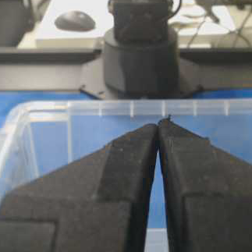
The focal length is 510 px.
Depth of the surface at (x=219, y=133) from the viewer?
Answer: about 47.5 cm
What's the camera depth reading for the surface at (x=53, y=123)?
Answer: about 47.3 cm
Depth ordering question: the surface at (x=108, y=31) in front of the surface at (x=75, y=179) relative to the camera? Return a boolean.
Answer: false
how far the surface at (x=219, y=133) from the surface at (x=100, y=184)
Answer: about 38.6 cm
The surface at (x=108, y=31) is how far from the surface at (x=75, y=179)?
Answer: about 69.5 cm
